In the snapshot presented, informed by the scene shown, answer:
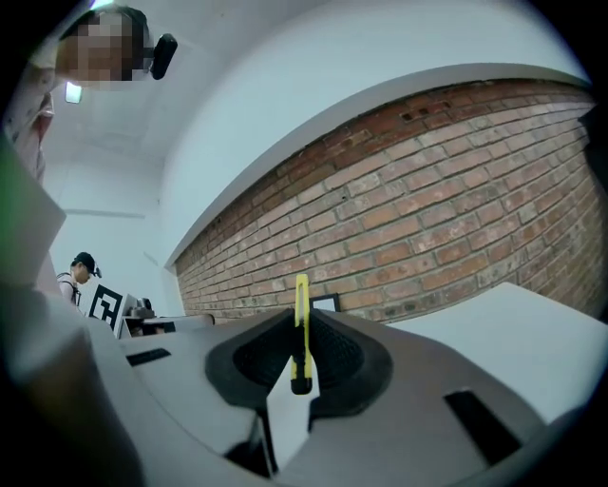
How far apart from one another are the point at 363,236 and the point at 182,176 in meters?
1.408

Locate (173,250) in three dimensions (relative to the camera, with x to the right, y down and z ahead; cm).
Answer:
(-115.5, 8.0, 99.2)

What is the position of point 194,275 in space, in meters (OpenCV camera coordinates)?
(-0.973, 0.297, 1.055)

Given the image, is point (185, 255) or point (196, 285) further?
point (185, 255)

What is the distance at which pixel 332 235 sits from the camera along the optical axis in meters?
0.481

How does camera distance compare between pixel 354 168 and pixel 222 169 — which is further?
pixel 222 169

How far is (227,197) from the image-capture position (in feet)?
2.081

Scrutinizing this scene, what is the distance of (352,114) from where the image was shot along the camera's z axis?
1.226ft

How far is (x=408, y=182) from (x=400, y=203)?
0.071m

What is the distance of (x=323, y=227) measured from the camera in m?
0.497

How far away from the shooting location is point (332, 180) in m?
0.480

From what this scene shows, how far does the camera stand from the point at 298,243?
1.794 ft

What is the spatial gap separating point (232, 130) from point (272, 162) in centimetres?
34.8

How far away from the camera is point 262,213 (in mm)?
640

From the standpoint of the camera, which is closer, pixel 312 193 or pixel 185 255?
pixel 312 193

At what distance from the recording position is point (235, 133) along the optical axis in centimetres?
55.6

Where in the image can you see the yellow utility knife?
(301, 329)

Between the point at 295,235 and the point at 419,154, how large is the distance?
1.684 ft
